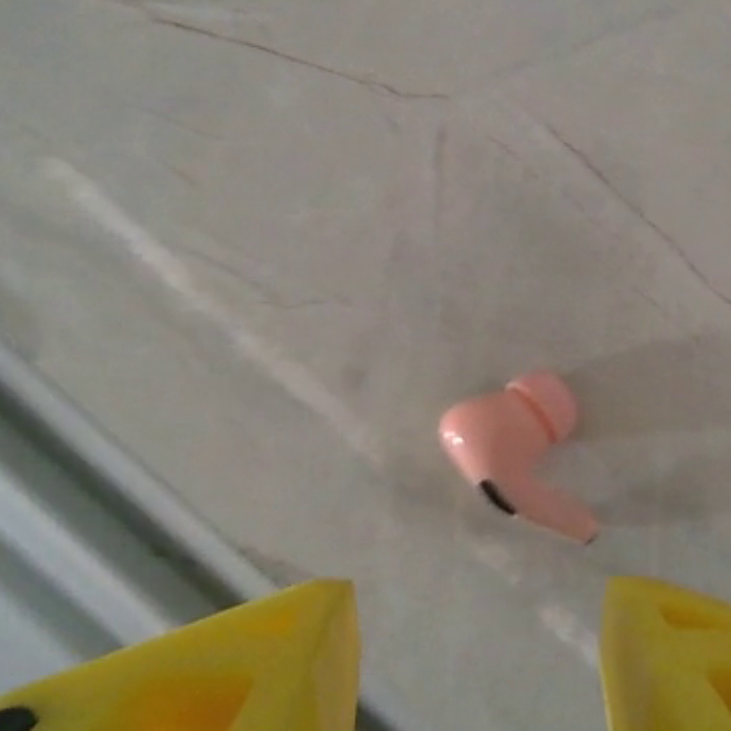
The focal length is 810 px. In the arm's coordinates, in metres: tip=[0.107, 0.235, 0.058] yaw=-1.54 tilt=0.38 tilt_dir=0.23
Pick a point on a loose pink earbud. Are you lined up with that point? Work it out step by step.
Loose pink earbud: at (515, 447)
Where the gripper would land: (494, 512)
Offset right in the image: about 0.003 m
Offset up in the image: about 0.010 m
Image right, in the arm's axes = (cos(yaw), sin(yaw)) = (cos(-1.54), sin(-1.54)) = (0.031, -1.000)
Image up, in the arm's axes = (-sin(yaw), cos(yaw)) = (1.000, 0.031)
Move = offset right * image right + offset up * image up = 0.003 * (0.031, -1.000) + 0.010 * (1.000, 0.031) = (0.010, -0.003) m
Goal = tip + move = (0.107, 0.235) + (0.010, -0.003) = (0.117, 0.232) m
Distance to move = sqrt(0.010^2 + (-0.003)^2) = 0.010 m
Lined up (within 0.02 m)? 0.010 < 0.02, so yes
